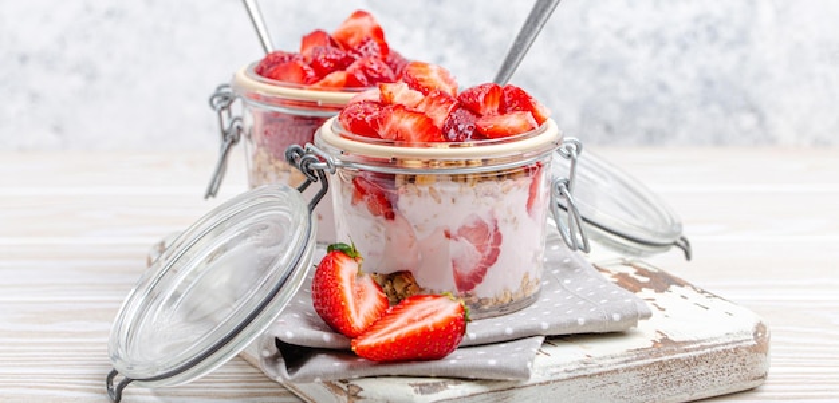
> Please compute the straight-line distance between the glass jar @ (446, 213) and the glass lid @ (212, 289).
11.8 cm
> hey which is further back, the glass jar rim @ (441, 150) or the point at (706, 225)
the point at (706, 225)
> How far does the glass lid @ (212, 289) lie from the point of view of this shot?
82.4 cm
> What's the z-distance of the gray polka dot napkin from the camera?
77.2 cm
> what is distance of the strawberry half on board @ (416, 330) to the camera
74.4 cm
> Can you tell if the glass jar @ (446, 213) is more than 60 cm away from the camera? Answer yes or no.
yes
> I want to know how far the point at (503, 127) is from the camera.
78.5 cm
